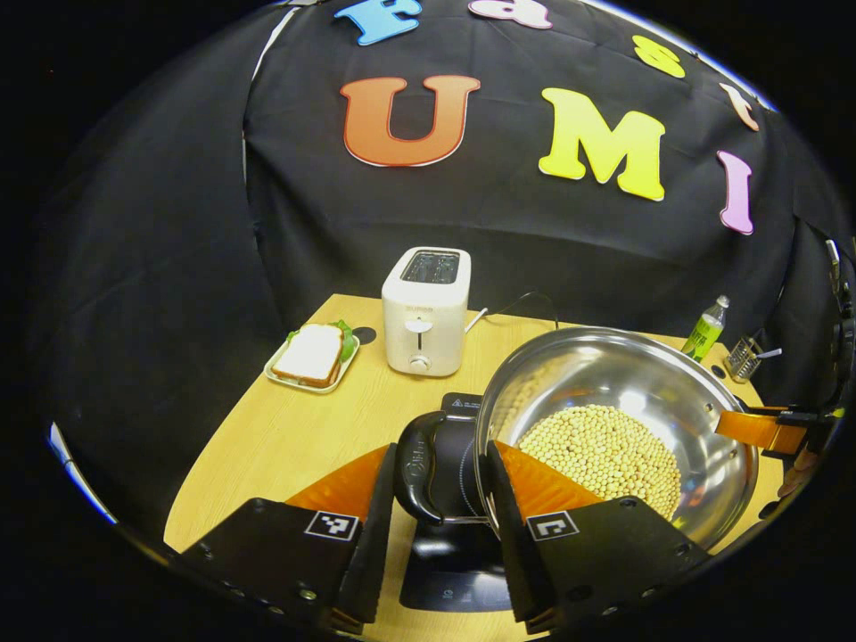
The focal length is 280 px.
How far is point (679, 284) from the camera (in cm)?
58.4
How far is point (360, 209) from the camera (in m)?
0.57
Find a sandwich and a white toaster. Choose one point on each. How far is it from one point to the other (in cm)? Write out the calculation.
Sandwich: pixel (320, 344), depth ≈ 41.4 cm
White toaster: pixel (427, 282), depth ≈ 39.1 cm
Difference in the image plane ≈ 20.0 cm
Depth difference = 41.4 − 39.1 = 2.3 cm
Total distance = √(difference in the image plane² + depth difference²) = √(20.0² + 2.3²) = 20.1 cm
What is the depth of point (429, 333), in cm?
38.2
